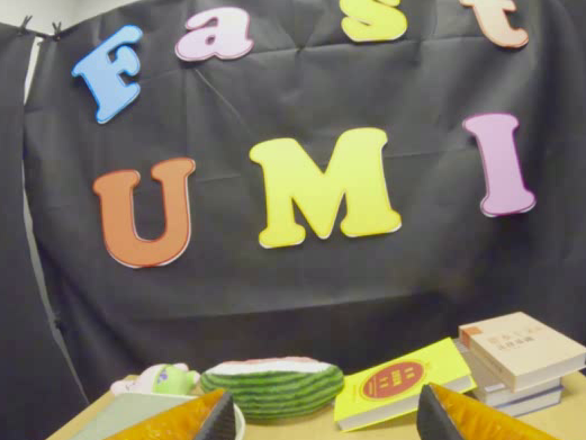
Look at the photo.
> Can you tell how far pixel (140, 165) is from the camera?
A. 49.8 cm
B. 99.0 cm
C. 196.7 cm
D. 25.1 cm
B.
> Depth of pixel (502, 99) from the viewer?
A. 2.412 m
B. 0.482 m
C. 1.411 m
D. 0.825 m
D.
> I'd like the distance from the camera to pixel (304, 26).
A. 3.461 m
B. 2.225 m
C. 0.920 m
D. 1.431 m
C.
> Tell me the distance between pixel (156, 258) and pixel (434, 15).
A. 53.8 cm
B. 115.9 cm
B.
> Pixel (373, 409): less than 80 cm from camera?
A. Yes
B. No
A.
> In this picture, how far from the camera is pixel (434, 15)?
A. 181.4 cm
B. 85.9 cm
B.
